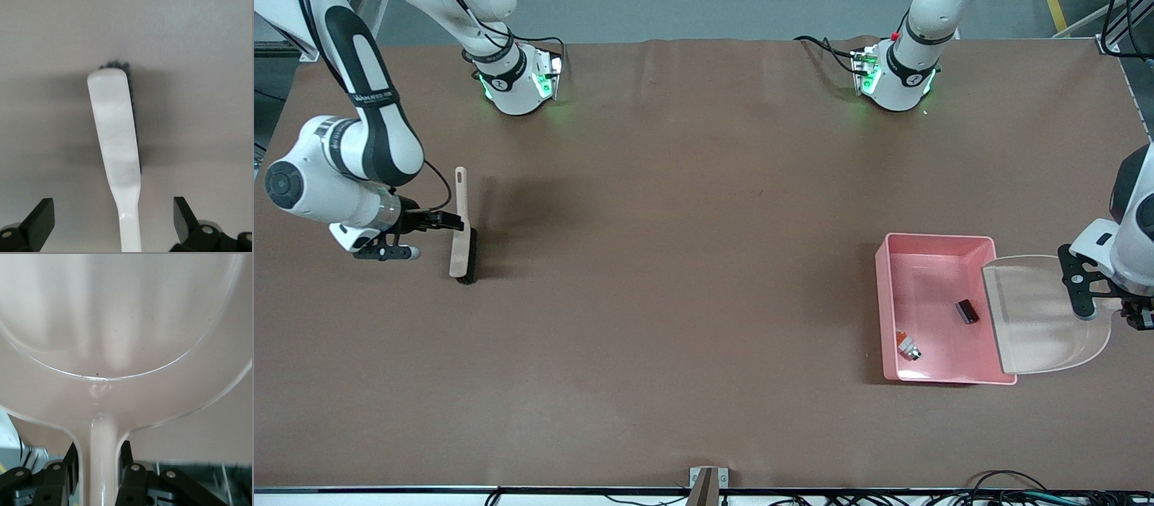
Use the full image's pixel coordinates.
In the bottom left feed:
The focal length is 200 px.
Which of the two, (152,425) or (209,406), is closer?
(152,425)

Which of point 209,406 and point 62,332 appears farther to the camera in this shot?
point 209,406

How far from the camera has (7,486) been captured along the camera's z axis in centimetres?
9.4

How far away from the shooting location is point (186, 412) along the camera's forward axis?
139 millimetres

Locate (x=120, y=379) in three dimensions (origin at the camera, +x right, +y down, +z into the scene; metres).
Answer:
(-0.005, 0.000, 0.177)

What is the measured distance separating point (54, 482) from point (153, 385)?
0.10 metres

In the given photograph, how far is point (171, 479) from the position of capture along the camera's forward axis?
106 millimetres

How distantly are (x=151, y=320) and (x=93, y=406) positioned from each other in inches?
3.25

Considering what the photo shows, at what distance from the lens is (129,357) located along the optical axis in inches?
6.81

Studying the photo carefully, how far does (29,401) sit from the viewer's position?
0.14 metres

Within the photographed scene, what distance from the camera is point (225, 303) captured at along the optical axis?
0.495ft

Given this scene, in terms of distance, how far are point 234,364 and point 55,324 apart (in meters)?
0.14

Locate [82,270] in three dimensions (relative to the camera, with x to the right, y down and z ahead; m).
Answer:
(-0.032, -0.079, 0.146)

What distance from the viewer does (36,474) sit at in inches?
4.58

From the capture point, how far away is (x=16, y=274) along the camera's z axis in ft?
0.48

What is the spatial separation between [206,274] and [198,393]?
8.5cm

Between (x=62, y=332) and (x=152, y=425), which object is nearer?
(x=152, y=425)
